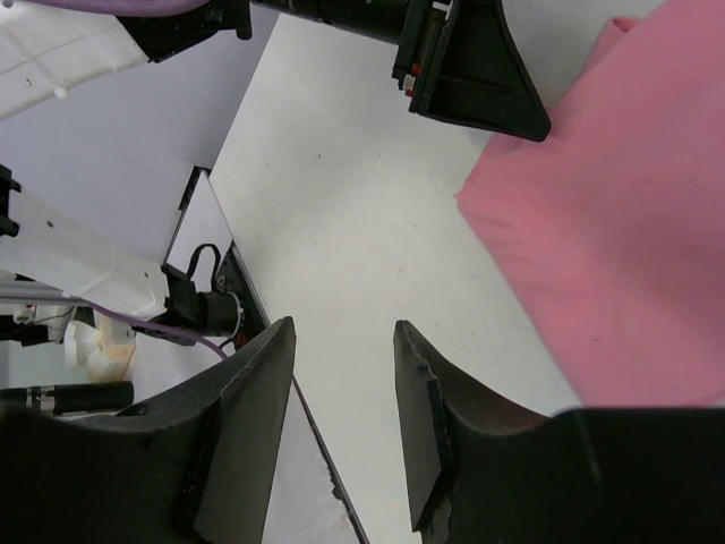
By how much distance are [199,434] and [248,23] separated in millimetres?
277

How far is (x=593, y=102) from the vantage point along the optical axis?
276 millimetres

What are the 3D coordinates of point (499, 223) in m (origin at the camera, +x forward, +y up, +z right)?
(0.319, 0.040, 0.098)

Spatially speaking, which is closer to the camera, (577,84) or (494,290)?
(577,84)

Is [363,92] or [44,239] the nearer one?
[44,239]

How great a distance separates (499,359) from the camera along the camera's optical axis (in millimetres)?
340

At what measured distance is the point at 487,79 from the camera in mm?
252

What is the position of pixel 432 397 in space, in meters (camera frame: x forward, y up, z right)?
(0.081, -0.022, 0.013)

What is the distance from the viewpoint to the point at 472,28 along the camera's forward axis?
0.237 m

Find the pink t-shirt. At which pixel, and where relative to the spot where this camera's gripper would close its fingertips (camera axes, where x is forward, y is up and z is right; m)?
(612, 261), offset (0.116, 0.027, 0.156)

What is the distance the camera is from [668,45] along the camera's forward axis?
0.251 m

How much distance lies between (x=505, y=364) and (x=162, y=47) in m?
0.318

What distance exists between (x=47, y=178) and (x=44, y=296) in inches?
8.73

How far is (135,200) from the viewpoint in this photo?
0.795 m

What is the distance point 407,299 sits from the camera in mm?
415

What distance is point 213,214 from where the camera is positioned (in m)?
0.747

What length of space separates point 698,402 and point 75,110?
0.798 m

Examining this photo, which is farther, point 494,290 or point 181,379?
point 181,379
